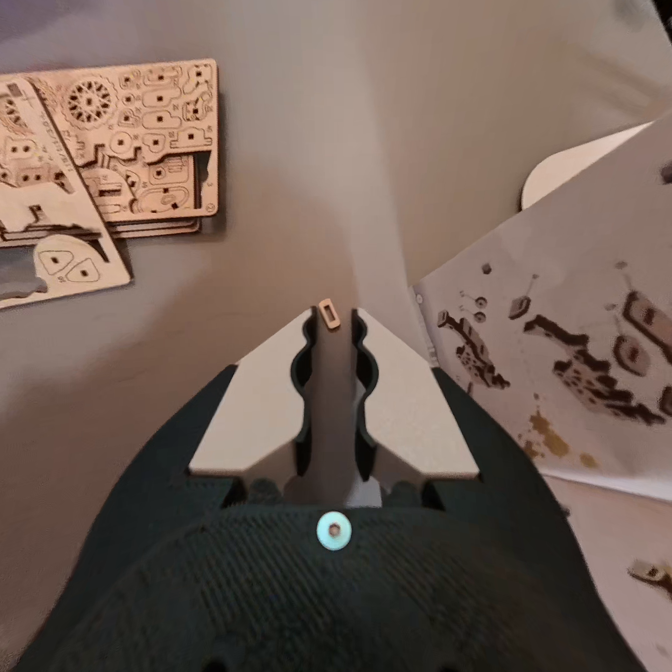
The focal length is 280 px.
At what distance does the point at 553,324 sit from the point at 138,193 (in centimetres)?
20.3

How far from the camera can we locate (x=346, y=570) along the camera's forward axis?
0.148ft

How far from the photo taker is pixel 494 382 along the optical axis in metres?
0.11

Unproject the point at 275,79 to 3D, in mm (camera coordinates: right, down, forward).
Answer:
(-36, -154, 169)

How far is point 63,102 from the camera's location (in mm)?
159

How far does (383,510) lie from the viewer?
0.173ft

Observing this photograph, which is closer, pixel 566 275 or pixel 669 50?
pixel 566 275

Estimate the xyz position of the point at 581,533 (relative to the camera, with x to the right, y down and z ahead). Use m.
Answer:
(0.080, 0.065, 0.092)

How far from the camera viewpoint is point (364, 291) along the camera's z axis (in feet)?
0.52

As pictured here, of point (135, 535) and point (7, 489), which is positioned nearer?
point (135, 535)

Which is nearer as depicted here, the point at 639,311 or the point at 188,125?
the point at 639,311

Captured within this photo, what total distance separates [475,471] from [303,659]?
0.150 ft

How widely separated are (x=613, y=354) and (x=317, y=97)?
193 millimetres

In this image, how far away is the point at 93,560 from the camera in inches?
1.94

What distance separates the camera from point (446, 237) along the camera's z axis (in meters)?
0.16

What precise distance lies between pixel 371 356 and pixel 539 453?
0.07 metres

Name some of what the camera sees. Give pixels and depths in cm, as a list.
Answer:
- grey tabletop (327,145): 16.5 cm

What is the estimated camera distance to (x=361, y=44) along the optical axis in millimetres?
169
